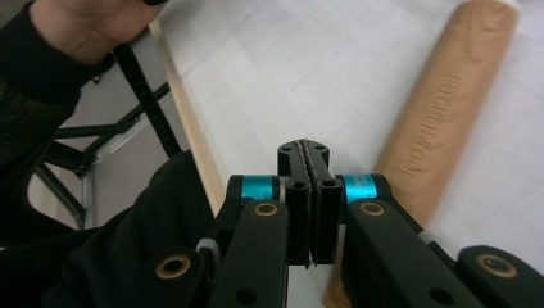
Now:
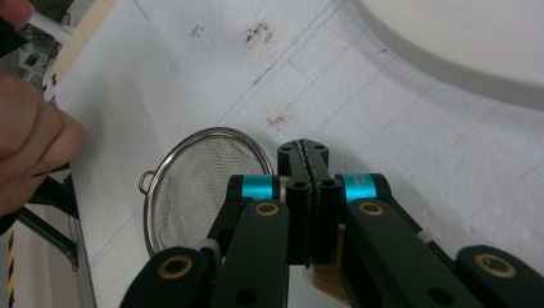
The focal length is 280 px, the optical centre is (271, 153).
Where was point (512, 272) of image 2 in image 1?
on the gripper
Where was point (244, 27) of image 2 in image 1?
out of view
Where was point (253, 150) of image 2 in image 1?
out of view
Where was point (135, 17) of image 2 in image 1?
out of view
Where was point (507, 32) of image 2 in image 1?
out of view
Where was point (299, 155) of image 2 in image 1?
on the gripper
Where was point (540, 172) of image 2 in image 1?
out of view
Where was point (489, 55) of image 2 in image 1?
out of view
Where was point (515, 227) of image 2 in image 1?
out of view
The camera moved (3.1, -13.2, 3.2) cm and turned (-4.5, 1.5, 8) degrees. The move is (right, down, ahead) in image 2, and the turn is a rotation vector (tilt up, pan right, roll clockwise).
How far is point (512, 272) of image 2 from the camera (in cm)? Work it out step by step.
Same point in image 1: it moves with the camera, so can't triangulate
Depth ~ 4.8 cm
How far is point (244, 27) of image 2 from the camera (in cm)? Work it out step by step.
Same point in image 1: out of view, so can't triangulate
Depth ~ 15.9 cm
